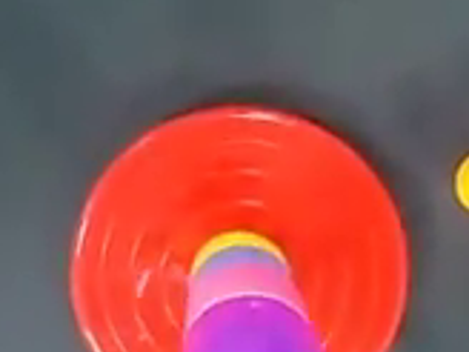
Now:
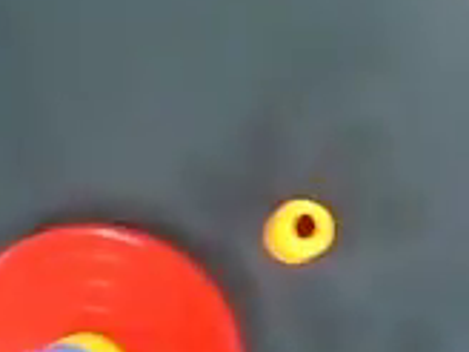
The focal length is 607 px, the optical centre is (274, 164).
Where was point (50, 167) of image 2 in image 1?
[242, 38]
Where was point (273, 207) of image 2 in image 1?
out of view
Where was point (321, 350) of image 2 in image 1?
out of view
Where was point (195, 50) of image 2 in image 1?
out of view
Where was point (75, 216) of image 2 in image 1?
[260, 99]
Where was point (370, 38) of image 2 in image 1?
out of view
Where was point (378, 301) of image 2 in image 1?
out of view
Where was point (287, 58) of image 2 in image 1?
out of view
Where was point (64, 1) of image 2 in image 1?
out of view
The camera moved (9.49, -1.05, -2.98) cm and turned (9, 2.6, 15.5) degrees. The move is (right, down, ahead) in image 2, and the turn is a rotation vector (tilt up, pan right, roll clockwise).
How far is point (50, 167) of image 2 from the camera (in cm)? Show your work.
In image 1: (242, 38)
Lens distortion: too large to triangulate
Estimated depth ≈ 35.3 cm
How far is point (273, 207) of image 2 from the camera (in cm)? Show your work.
In image 1: out of view, so can't triangulate
Estimated depth ≈ 36.0 cm
